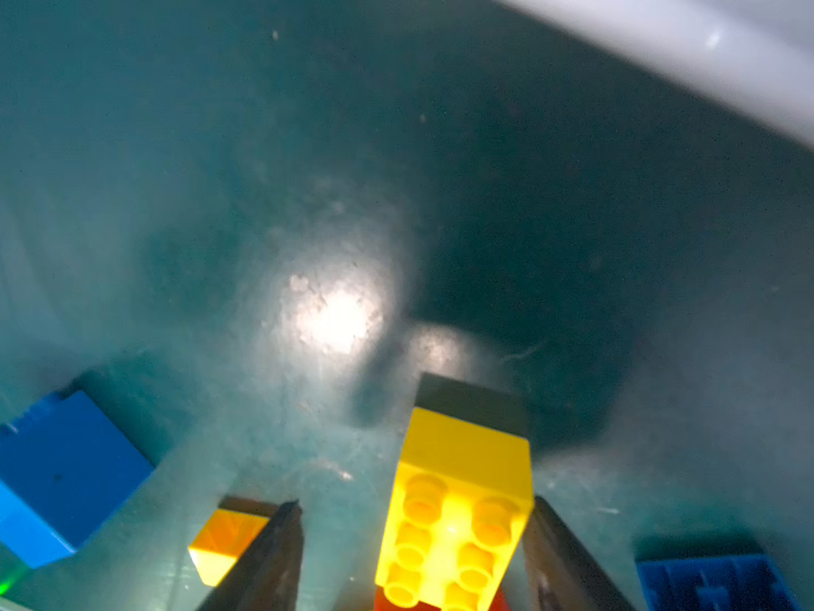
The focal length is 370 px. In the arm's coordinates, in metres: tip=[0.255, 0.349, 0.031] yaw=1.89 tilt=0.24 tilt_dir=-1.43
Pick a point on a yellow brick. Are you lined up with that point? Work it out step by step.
Yellow brick: at (458, 519)
Going straight down, the gripper lands at: (402, 535)
Error right in the picture: about 0.013 m
Error up in the picture: about 0.011 m
Picture right, in the arm's axes = (cos(yaw), sin(yaw)) = (cos(1.89), sin(1.89)) = (-0.314, 0.949)
Picture up, in the arm's axes = (-sin(yaw), cos(yaw)) = (-0.949, -0.314)
Move = error right * picture right + error up * picture up = 0.013 * (-0.314, 0.949) + 0.011 * (-0.949, -0.314) = (-0.015, 0.009) m
Goal = tip + move = (0.255, 0.349) + (-0.015, 0.009) = (0.240, 0.358) m
Distance to move = sqrt((-0.015)^2 + 0.009^2) = 0.017 m
Lined up (within 0.02 m)? 0.017 < 0.02, so yes
